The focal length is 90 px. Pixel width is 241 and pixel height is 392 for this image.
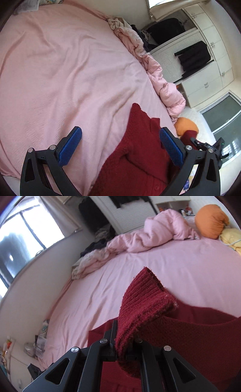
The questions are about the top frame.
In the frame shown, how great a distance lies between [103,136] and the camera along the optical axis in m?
0.168

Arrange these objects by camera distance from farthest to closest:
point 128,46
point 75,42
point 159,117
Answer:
point 128,46
point 159,117
point 75,42

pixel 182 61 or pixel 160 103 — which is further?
pixel 182 61

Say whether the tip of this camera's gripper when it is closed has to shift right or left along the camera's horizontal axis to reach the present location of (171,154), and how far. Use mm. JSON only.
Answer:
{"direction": "right", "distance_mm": 52}

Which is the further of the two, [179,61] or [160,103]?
[179,61]

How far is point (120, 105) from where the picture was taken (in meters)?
0.263

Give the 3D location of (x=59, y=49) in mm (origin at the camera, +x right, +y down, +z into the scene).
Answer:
(-147, -125, 166)

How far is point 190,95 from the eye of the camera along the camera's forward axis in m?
1.522

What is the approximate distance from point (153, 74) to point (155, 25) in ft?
4.341

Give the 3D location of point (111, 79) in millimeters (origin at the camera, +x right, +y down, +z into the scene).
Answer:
(-27, -73, 299)

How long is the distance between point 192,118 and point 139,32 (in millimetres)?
1746

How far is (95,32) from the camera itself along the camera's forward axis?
388mm

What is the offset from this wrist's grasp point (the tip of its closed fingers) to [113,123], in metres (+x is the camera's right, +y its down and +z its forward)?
(-0.015, 0.016, 0.084)

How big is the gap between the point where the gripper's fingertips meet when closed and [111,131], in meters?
0.075

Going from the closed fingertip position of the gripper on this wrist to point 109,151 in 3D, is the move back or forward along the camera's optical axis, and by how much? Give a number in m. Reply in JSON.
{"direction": "forward", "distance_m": 0.035}

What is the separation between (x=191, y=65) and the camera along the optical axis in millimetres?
1224

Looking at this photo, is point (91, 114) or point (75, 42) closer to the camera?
point (91, 114)

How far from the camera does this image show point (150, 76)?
92.1cm

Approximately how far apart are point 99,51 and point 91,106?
26.5cm

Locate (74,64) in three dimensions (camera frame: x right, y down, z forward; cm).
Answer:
(-11.0, -9.0, 19.1)

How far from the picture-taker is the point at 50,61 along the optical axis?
0.139 m

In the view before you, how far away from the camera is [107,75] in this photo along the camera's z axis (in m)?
0.292

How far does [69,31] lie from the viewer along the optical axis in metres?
0.215

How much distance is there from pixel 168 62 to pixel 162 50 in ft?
0.832

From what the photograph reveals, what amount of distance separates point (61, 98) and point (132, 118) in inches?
7.71

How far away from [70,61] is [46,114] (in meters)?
0.142

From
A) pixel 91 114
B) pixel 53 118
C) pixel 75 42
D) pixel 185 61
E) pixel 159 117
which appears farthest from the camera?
pixel 185 61
